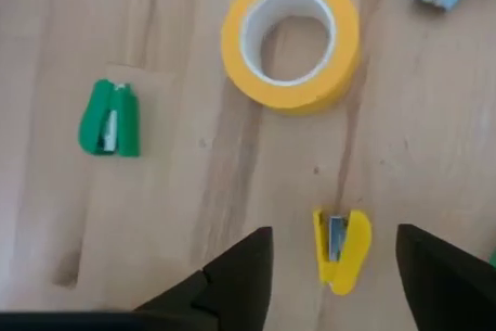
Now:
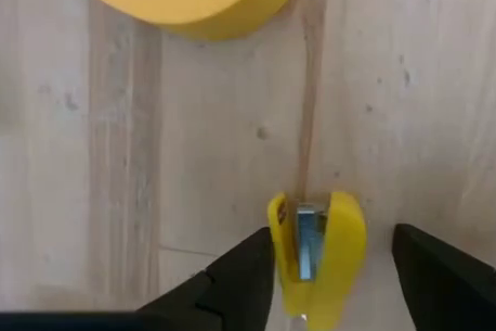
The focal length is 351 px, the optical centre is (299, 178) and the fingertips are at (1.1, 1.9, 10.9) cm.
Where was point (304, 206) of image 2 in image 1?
[337, 215]
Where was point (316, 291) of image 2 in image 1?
[339, 268]
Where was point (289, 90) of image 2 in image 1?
[335, 147]
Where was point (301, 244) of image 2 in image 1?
[332, 237]
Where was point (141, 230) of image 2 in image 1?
[231, 227]
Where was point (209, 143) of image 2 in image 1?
[283, 174]
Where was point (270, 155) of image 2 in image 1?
[320, 184]
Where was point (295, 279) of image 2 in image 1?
[326, 259]
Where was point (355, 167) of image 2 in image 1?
[371, 197]
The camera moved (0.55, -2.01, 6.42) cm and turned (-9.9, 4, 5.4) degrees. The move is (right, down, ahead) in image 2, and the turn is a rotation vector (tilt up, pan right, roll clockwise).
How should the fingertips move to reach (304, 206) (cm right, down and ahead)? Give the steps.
In image 1: (337, 215)
Lens distortion: small
Corrected for the turn = (337, 215) rotated by (9.9, -4, -5.4) degrees = (313, 152)
Shift in y = 152 − 206 = -54 px
Pixels from centre = 152 − 178 = -26 px
Depth = (focal length × move down − pixels from centre × move ahead) / shift = (351 × (-2.01) − (-26) × 6.42) / (-54) = (-705.51 − (-166.92)) / (-54) = -538.59 / (-54) = 10.0 cm
Right of the camera = (x − centre x) × depth / focal length = (304 − 299) × 10.0 / 351 = 0.1 cm
Down from the camera = (y − centre y) × depth / focal length = (206 − 178) × 10.0 / 351 = 0.8 cm
From the fingertips = (right, down, depth) − fingertips = (0.1, 0.8, 10.0) − (1.1, 1.9, 10.9) = (-1.0, -1.1, -0.9) cm
Between the fingers? maybe
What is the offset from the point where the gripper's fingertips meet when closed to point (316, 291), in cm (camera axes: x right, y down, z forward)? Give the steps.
In image 1: (339, 268)
Lens distortion: small
Corrected for the turn = (339, 268) rotated by (9.9, -4, -5.4) degrees = (319, 202)
Shift in y = 202 − 291 = -89 px
Pixels from centre = 202 − 178 = 24 px
Depth = (focal length × move down − pixels from centre × move ahead) / shift = (351 × (-2.01) − 24 × 6.42) / (-89) = (-705.51 − 154.08) / (-89) = -859.59 / (-89) = 9.7 cm
Right of the camera = (x − centre x) × depth / focal length = (316 − 299) × 9.7 / 351 = 0.5 cm
Down from the camera = (y − centre y) × depth / focal length = (291 − 178) × 9.7 / 351 = 3.1 cm
From the fingertips = (right, down, depth) − fingertips = (0.5, 3.1, 9.7) − (1.1, 1.9, 10.9) = (-0.6, 1.2, -1.2) cm
Between the fingers? yes
